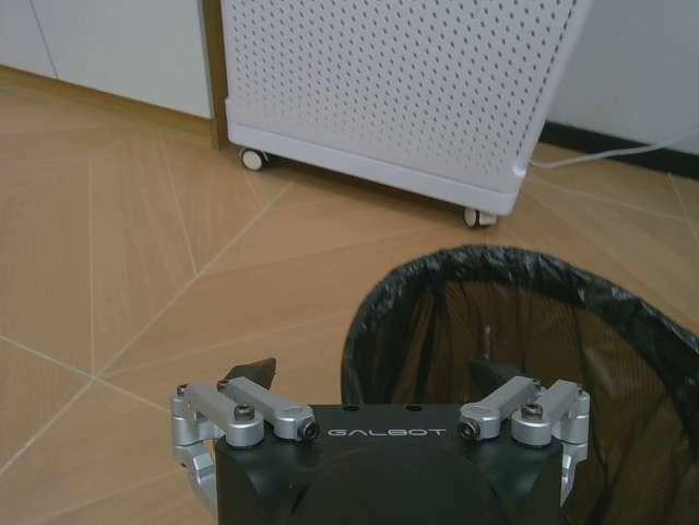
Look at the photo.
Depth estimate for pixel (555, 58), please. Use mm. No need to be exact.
588
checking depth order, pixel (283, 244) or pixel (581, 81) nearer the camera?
pixel (283, 244)
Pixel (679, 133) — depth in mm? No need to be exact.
1030
